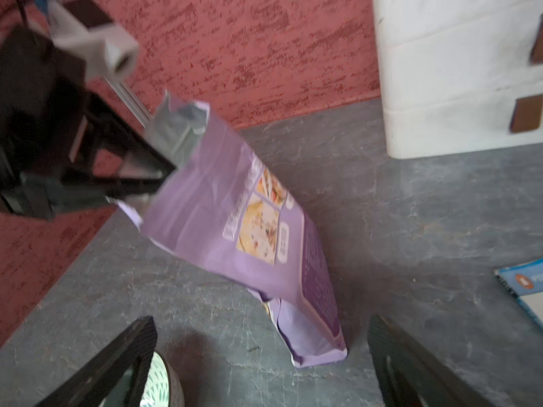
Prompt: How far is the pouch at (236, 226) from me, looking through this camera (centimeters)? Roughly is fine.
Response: 15 centimeters

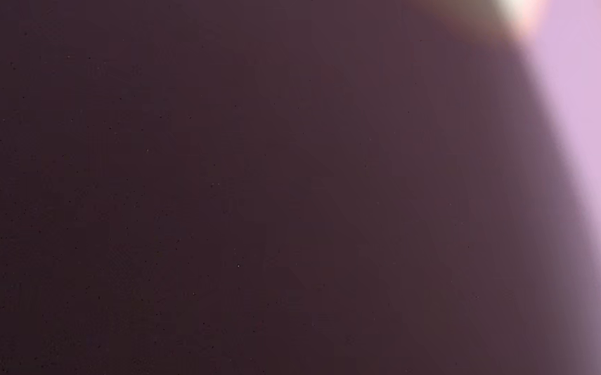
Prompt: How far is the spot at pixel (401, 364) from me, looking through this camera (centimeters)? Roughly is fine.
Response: 8 centimeters

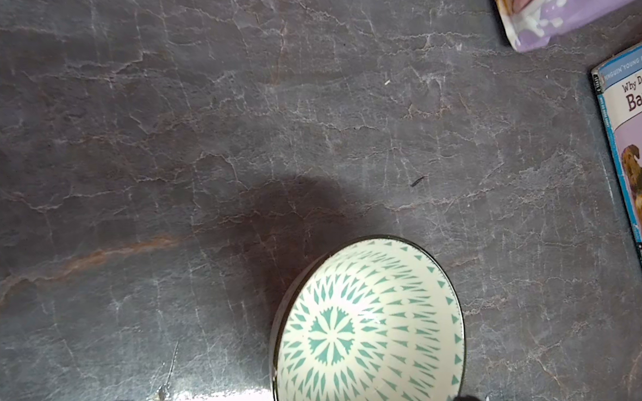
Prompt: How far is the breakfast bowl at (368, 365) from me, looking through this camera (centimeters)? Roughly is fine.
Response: 23 centimeters

